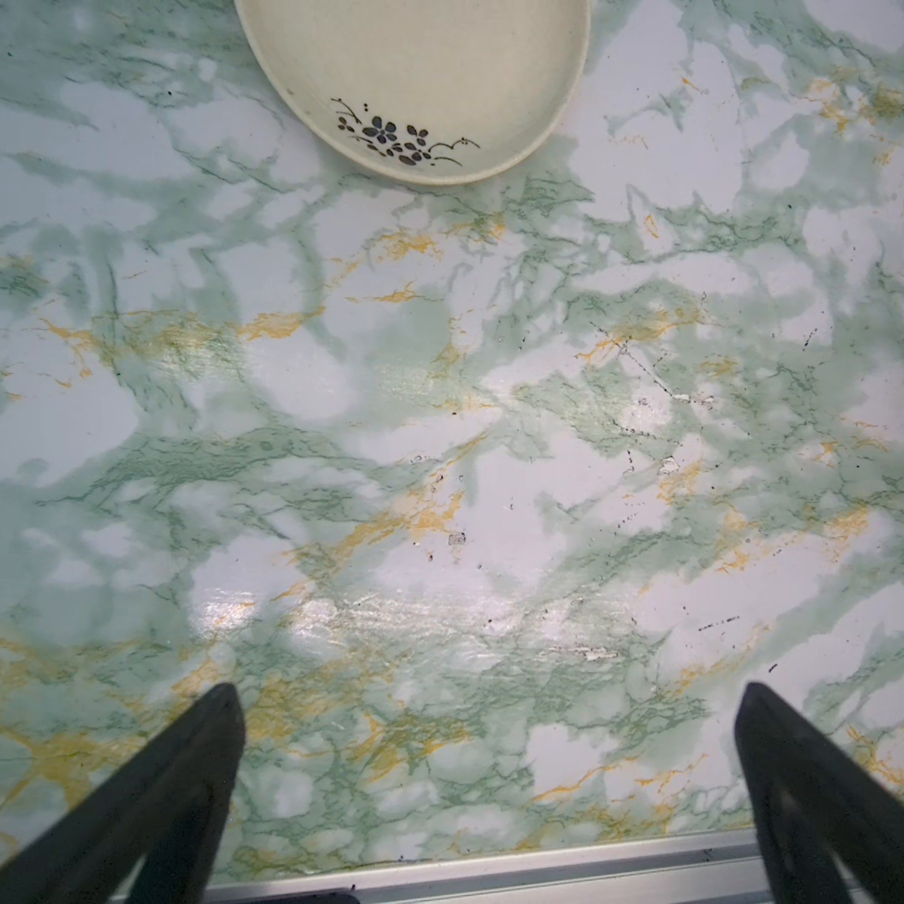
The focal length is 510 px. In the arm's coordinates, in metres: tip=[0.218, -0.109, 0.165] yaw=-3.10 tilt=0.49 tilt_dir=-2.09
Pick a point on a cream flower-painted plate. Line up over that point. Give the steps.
Cream flower-painted plate: pixel (420, 77)
Going straight down, the gripper lands at: (390, 517)
Gap right in the picture ≈ 0.015 m
Gap up in the picture ≈ 0.191 m
Picture right, in the arm's axes = (cos(yaw), sin(yaw)) = (cos(-3.10), sin(-3.10)) = (-0.999, -0.042)
Picture up, in the arm's axes = (-sin(yaw), cos(yaw)) = (0.042, -0.999)
Move = gap right × picture right + gap up × picture up = 0.015 × (-0.999, -0.042) + 0.191 × (0.042, -0.999) = (-0.007, -0.191) m
Target = tip + move = (0.218, -0.109) + (-0.007, -0.191) = (0.211, -0.300) m
Length of the move = √((-0.007)² + (-0.191)²) = 0.191 m
Lined up already (within 0.02 m)? 0.191 ≥ 0.02, so no
